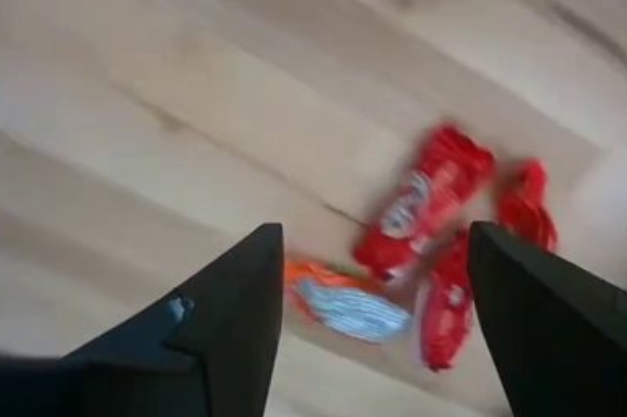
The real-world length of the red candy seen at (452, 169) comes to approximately 8.3 cm.
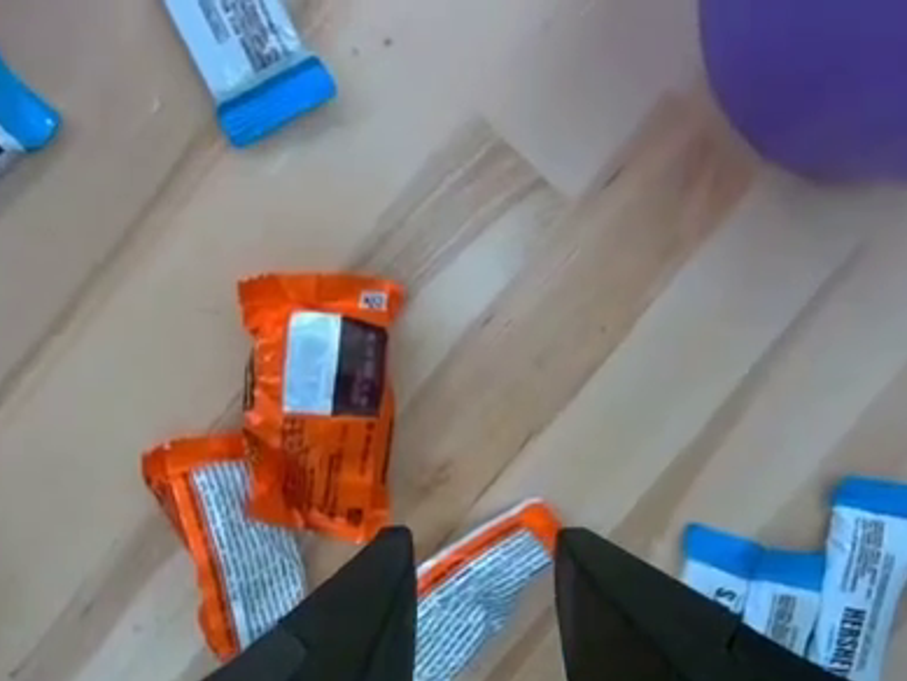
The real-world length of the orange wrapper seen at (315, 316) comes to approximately 8.0 cm.
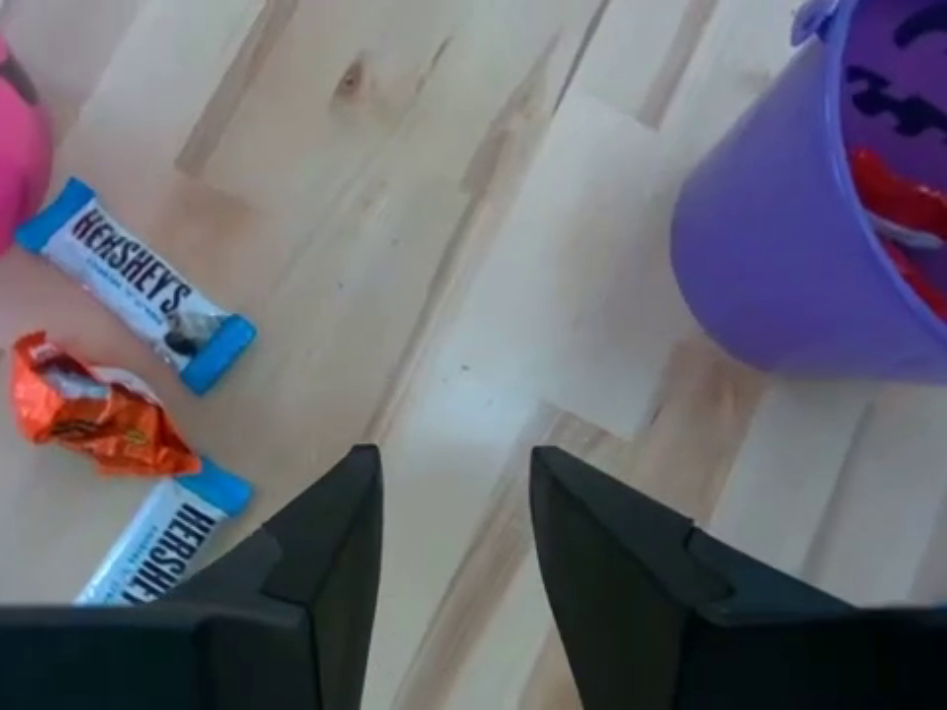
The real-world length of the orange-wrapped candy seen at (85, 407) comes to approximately 7.2 cm.
